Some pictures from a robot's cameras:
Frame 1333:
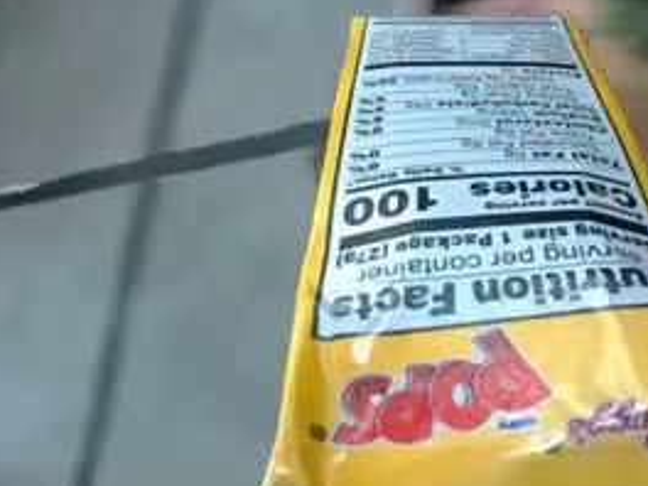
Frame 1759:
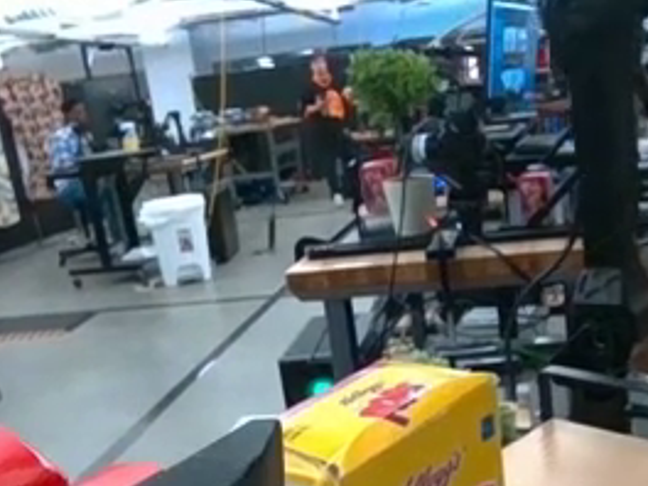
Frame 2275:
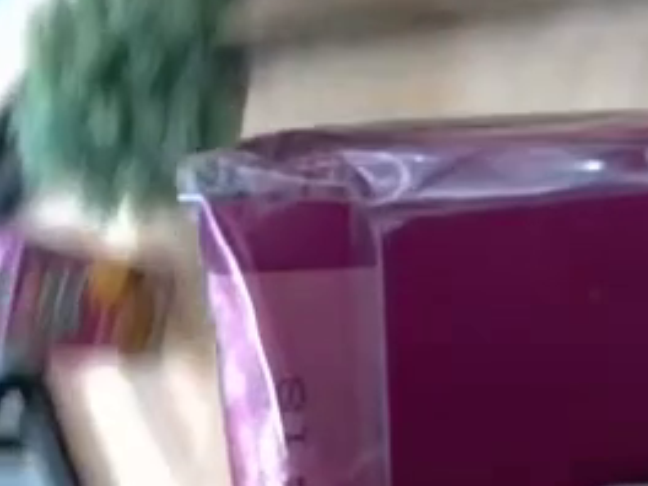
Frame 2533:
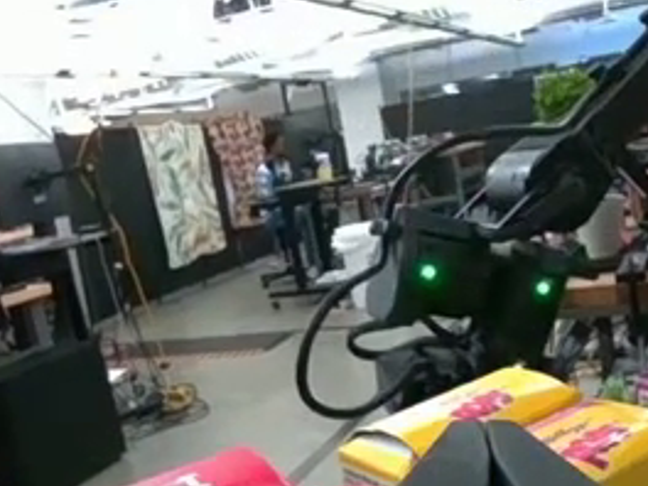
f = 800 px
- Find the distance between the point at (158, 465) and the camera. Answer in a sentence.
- From the viewpoint of this photo, the point at (158, 465) is 3.42 m away.
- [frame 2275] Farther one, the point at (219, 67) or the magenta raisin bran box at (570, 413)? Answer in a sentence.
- Given the point at (219, 67) and the magenta raisin bran box at (570, 413), the farther one from the lens is the point at (219, 67).
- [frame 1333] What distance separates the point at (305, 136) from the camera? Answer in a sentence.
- In camera coordinates, the point at (305, 136) has a depth of 1.97 m.
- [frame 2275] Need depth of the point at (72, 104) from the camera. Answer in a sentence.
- From the lens, the point at (72, 104) is about 0.44 m away.
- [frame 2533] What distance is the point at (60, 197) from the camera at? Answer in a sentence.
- By my estimate, the point at (60, 197) is 4.74 m from the camera.
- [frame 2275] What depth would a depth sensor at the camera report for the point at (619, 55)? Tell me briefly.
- The point at (619, 55) is at a depth of 0.42 m.
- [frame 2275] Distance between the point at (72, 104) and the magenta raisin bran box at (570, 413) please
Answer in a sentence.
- The estimated distance from the magenta raisin bran box at (570, 413) to the point at (72, 104) is 0.43 m.
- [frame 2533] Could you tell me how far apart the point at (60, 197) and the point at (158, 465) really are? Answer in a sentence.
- The actual distance between the point at (60, 197) and the point at (158, 465) is close to 1.94 m.
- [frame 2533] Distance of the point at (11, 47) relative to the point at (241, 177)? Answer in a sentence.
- The real-world distance between the point at (241, 177) and the point at (11, 47) is approximately 1.68 m.
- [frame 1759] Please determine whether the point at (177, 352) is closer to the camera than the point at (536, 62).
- No.
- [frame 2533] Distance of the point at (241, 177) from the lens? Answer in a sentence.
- Measured from the camera, the point at (241, 177) is 5.93 m away.
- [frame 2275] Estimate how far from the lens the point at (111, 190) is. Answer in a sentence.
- Measured from the camera, the point at (111, 190) is 0.46 m away.
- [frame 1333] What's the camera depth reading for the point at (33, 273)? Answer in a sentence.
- Along the camera's viewing axis, the point at (33, 273) is 2.34 m out.
